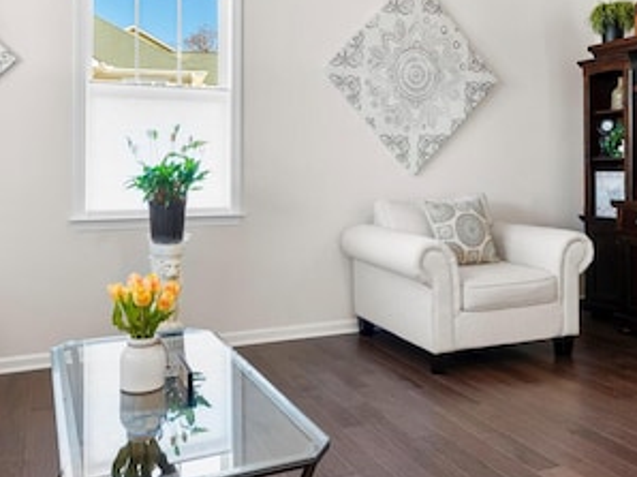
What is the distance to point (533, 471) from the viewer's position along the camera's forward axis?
2.33 m

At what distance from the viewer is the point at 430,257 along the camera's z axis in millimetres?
3235

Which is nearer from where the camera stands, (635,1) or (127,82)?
(127,82)

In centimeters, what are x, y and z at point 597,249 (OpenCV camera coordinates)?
(191, 5, 435)

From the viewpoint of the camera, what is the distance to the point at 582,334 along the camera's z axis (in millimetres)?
4101

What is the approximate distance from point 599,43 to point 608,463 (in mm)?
3239

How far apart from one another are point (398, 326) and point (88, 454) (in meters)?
2.27

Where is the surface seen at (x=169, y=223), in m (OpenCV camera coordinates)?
(-0.75, -0.09, 3.12)

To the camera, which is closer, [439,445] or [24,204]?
[439,445]

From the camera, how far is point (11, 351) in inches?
131

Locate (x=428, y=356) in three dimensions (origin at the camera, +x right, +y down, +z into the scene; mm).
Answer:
(612, 639, 3585)

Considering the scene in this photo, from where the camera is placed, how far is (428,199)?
403cm

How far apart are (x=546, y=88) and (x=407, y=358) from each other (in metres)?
2.36

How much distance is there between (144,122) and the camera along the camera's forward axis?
11.7 ft

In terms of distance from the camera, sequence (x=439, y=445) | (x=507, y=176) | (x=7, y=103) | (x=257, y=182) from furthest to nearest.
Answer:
(x=507, y=176) > (x=257, y=182) > (x=7, y=103) > (x=439, y=445)

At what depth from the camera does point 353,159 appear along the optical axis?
13.2 ft

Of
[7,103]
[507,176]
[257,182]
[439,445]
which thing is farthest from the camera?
[507,176]

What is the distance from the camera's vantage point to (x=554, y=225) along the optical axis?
15.6 feet

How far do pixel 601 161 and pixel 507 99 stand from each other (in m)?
0.78

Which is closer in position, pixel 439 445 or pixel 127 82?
pixel 439 445

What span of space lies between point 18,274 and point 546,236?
2.93m

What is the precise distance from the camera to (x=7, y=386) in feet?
10.3

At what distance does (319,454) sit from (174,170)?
1.94 meters
